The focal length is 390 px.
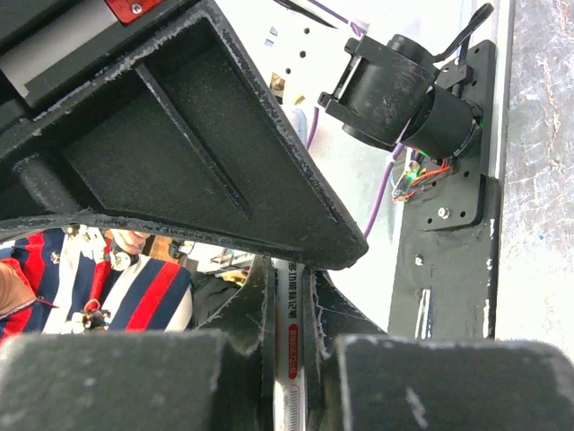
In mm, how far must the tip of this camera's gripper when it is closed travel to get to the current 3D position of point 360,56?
218

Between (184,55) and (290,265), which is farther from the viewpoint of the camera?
(290,265)

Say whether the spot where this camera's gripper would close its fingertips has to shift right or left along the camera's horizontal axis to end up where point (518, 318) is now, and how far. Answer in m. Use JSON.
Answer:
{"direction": "right", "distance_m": 0.169}

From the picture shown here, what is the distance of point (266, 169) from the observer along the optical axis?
0.351 feet

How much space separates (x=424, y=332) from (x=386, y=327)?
2.20 inches

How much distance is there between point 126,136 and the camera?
102mm

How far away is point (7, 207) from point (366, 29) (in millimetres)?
686

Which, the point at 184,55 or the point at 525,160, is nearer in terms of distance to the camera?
the point at 184,55

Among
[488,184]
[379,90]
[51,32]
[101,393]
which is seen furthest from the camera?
[488,184]

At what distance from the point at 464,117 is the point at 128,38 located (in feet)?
1.102

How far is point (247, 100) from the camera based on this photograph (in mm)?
104

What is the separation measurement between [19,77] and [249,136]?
5.3 centimetres

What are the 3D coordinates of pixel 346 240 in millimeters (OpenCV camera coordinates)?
(18, 7, 113)

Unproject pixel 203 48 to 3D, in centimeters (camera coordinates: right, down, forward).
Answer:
(-2.1, -4.2, 9.9)

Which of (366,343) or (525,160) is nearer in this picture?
(366,343)

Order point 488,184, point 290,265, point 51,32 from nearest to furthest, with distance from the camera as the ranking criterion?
point 51,32
point 290,265
point 488,184

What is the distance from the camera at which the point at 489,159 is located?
1.139ft

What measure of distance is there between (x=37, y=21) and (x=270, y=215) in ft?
0.225

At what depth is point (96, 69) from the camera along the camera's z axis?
0.291 feet

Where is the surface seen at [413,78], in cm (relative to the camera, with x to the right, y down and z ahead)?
(10.0, -10.8, 30.3)

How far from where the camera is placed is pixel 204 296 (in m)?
1.033

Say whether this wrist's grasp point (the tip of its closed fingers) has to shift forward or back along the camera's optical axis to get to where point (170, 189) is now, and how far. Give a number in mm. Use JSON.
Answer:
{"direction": "back", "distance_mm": 44}

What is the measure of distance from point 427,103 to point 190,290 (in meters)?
0.895

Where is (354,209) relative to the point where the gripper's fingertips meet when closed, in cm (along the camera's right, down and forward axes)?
(9.1, -2.5, 37.8)

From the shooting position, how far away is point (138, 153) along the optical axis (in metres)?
0.103

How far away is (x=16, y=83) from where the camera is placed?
0.086 m

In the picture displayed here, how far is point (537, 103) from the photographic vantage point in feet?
1.051
